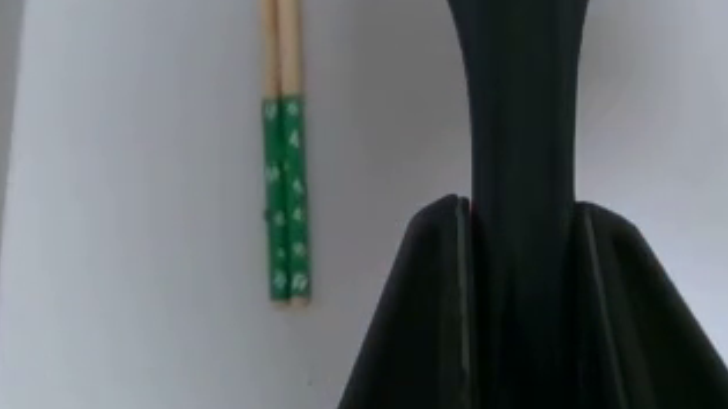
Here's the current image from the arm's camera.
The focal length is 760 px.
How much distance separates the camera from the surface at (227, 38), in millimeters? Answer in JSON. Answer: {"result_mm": 292}
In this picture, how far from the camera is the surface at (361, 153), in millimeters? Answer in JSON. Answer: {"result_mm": 286}
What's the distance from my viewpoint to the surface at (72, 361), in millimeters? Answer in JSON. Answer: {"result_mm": 304}
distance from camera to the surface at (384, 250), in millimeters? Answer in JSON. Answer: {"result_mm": 284}
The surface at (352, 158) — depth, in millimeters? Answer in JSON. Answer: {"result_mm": 286}
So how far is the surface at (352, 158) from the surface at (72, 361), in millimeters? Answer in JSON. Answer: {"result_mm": 134}
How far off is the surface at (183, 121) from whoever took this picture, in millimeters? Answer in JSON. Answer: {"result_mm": 295}
